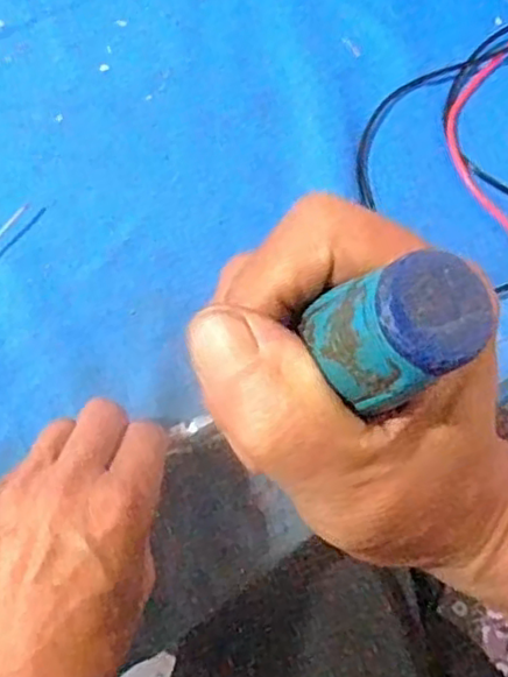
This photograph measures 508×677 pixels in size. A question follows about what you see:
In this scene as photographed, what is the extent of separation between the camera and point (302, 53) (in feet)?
1.54

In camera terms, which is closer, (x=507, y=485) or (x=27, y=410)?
(x=507, y=485)

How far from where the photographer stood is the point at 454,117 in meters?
0.47

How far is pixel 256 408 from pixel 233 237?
27.4cm

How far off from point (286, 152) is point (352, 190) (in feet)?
0.15

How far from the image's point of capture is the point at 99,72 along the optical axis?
45.4cm

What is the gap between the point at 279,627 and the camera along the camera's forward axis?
0.43m

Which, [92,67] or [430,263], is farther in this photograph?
[92,67]

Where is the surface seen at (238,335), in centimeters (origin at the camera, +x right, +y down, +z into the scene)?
(-0.4, -0.1, 17.7)

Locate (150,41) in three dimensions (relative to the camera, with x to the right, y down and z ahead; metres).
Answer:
(-0.066, -0.191, 0.464)

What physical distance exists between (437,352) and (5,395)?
0.985 feet

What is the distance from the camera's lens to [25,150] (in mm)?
438

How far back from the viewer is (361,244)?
17.9 cm

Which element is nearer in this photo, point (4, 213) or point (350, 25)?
point (4, 213)

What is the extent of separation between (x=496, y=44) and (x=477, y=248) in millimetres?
146

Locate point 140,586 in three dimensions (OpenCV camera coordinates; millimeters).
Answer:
(-47, 101, 311)

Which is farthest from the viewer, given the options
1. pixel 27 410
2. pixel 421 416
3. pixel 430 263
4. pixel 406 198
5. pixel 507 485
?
pixel 406 198

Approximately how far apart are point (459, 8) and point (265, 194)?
19.0 cm

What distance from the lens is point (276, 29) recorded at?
0.47 meters

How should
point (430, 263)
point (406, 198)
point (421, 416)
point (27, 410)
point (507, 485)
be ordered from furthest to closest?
point (406, 198)
point (27, 410)
point (507, 485)
point (421, 416)
point (430, 263)

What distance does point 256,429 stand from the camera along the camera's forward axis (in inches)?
6.75

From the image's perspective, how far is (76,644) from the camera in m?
0.29

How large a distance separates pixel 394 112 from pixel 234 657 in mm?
333
